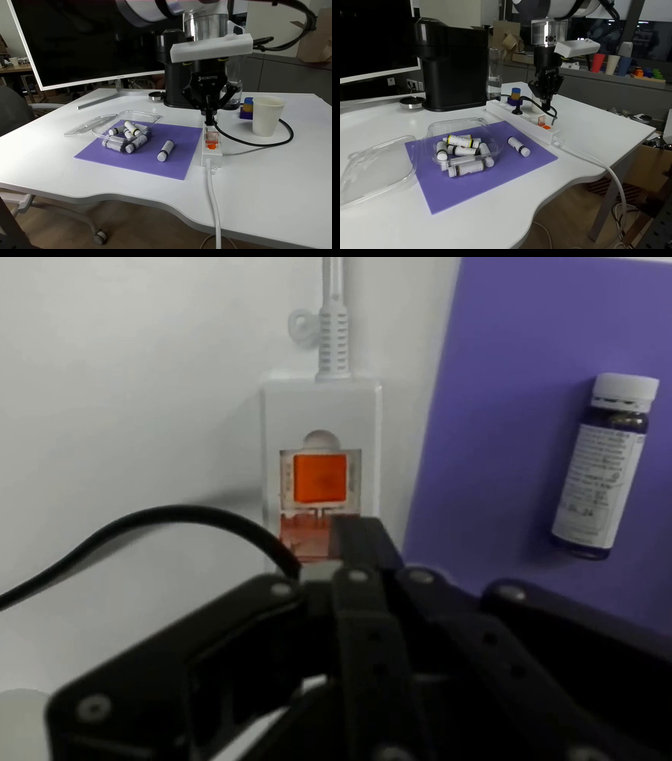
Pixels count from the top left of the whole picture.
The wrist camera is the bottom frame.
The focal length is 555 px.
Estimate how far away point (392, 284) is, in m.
0.242
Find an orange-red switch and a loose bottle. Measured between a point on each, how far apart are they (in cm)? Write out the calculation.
Orange-red switch: pixel (321, 479), depth ≈ 22.8 cm
Loose bottle: pixel (604, 466), depth ≈ 22.9 cm
Gap in the image plane ≈ 11.7 cm
Depth gap = 22.9 − 22.8 = 0.1 cm
Straight-line distance = √(gap in the image plane² + depth gap²) = √(11.7² + 0.1²) = 11.7 cm
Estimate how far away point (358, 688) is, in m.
0.084
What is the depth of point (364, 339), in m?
0.249
